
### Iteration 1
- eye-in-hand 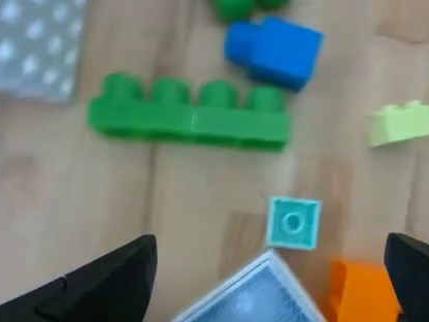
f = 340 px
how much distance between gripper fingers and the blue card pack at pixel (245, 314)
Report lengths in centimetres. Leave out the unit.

13.2

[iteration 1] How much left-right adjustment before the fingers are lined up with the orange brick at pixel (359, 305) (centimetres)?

right: 6.3


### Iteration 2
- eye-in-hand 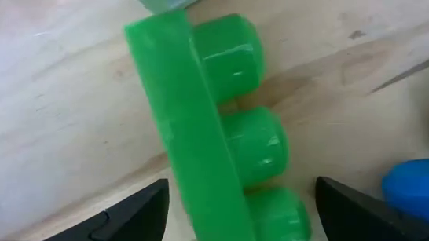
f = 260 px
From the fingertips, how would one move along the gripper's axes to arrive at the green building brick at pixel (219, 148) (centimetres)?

left: 1.1 / up: 2.8 / back: 2.6

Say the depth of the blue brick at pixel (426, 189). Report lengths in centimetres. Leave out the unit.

8.1


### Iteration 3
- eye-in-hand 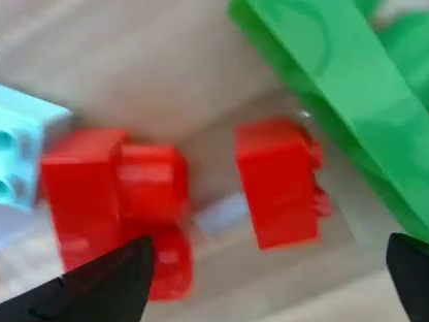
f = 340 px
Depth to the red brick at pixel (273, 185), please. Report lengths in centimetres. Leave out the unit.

9.2


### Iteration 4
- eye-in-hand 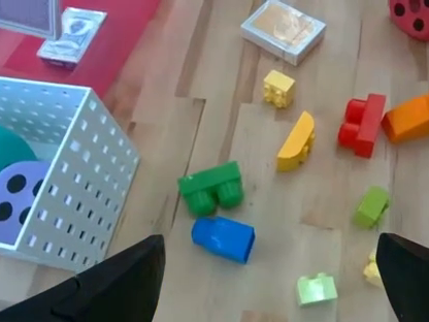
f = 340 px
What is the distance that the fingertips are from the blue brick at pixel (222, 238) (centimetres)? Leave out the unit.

20.8


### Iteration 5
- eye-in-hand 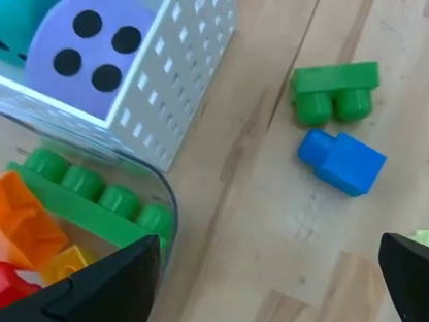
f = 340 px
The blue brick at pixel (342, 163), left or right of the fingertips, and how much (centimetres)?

right: 6.1

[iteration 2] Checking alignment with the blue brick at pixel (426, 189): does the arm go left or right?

right

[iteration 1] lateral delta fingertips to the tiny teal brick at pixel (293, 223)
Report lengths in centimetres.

right: 2.3

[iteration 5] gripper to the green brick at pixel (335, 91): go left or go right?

right

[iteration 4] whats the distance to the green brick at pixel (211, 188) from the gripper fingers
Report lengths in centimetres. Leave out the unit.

23.4

